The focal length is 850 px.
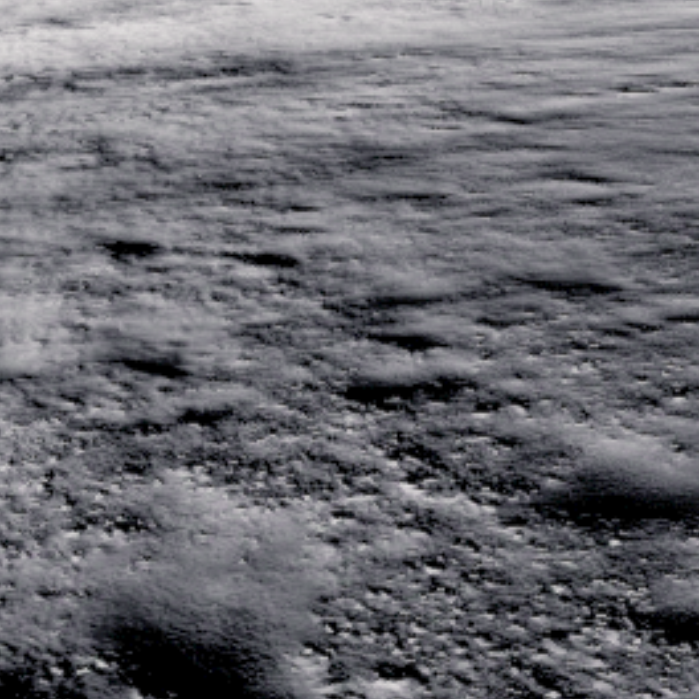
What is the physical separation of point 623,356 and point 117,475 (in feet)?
12.9

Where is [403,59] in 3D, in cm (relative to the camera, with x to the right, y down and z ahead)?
(157, -895, 2676)

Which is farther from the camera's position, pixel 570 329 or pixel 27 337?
pixel 27 337

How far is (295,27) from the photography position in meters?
37.2

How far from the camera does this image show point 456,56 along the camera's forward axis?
26089mm

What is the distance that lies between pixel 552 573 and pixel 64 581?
2638mm

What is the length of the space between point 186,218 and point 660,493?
346 inches

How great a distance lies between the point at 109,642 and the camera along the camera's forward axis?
4087mm

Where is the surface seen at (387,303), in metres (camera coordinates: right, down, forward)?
(0.35, -0.45, 8.48)

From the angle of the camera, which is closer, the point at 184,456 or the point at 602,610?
the point at 602,610

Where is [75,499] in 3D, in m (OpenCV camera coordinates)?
(-1.83, 0.99, 5.45)

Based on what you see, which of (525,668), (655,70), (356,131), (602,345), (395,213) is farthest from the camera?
(655,70)

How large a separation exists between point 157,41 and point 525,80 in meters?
23.0

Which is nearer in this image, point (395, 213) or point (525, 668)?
point (525, 668)

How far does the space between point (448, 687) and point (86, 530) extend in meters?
2.56

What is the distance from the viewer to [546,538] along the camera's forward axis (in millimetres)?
4580

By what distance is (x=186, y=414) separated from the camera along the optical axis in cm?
649

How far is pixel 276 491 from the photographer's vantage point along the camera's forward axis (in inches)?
209

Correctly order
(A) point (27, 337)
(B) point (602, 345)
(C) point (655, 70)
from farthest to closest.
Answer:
1. (C) point (655, 70)
2. (A) point (27, 337)
3. (B) point (602, 345)

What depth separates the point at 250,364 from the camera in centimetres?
732

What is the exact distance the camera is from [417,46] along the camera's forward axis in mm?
29486

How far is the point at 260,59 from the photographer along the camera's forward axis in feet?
99.9

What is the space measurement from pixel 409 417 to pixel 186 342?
2.78 metres
